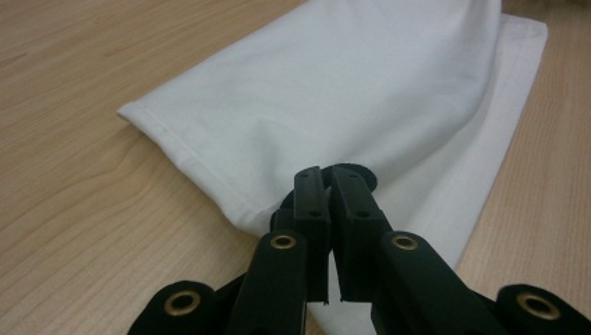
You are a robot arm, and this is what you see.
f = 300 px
Operator: Relative to the camera, is the spot at pixel (x=425, y=237) nearer than the spot at pixel (x=95, y=42)?
Robot: Yes
Operator: Relative to the camera, is the spot at pixel (x=470, y=124) nearer than the spot at pixel (x=503, y=191)?
Robot: No
Operator: Relative to the camera, is the spot at pixel (x=393, y=274) nearer than the spot at pixel (x=577, y=133)?
Robot: Yes
Operator: How far is the spot at pixel (x=484, y=110) from me, looking through this camera? Tell me briefly.
Robot: The spot at pixel (x=484, y=110) has a depth from the camera of 22.1 cm.
